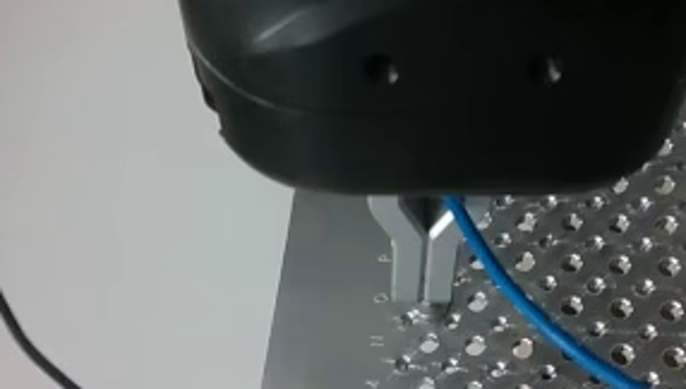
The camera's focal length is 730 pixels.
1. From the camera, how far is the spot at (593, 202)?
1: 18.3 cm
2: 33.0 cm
2
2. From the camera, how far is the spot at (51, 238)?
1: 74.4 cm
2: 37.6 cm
2
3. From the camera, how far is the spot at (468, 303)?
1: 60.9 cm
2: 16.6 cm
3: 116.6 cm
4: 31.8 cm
4
